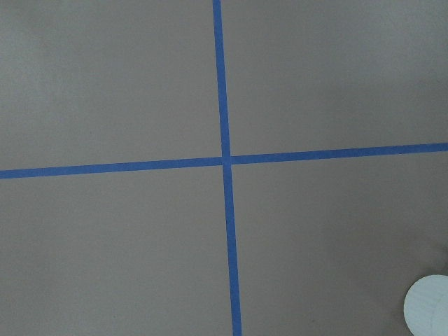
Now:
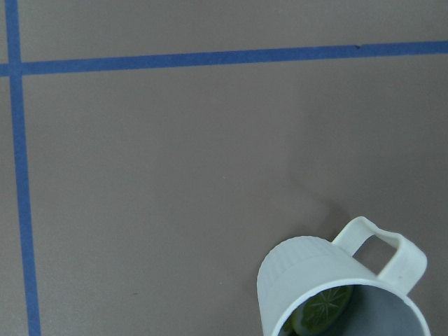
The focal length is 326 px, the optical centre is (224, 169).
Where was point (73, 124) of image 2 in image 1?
[266, 197]
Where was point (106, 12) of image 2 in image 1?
[287, 124]
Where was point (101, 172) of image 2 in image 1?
[287, 230]
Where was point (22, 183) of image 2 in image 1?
[231, 239]
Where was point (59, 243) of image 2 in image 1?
[257, 282]
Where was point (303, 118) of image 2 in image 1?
[424, 191]
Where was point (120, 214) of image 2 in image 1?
[301, 260]
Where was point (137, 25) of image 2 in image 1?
[308, 131]
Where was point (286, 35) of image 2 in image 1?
[407, 136]
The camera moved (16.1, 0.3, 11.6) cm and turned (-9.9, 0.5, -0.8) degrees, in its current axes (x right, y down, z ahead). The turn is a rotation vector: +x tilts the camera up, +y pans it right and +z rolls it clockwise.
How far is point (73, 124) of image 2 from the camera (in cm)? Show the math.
Match in image 1: (266, 197)
Lens distortion: small
Corrected for the turn = (266, 197) rotated by (9.9, -0.5, 0.8) degrees = (263, 141)
Parallax in x = 263 - 73 = 190 px
Pixels from centre = 263 - 224 = 39 px
Depth = (focal length × move right - pixels from centre × move ahead) / parallax = (326 × 16.1 - 39 × 11.6) / 190 = (5248.6 - 452.4) / 190 = 4796.2 / 190 = 25.2 cm
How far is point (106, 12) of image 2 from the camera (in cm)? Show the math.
Match in image 1: (287, 124)
Lens distortion: small
Corrected for the turn = (287, 124) rotated by (9.9, -0.5, 0.8) degrees = (288, 66)
Parallax in x = 288 - 106 = 182 px
Pixels from centre = 288 - 224 = 64 px
Depth = (focal length × move right - pixels from centre × move ahead) / parallax = (326 × 16.1 - 64 × 11.6) / 182 = (5248.6 - 742.4) / 182 = 4506.2 / 182 = 24.8 cm
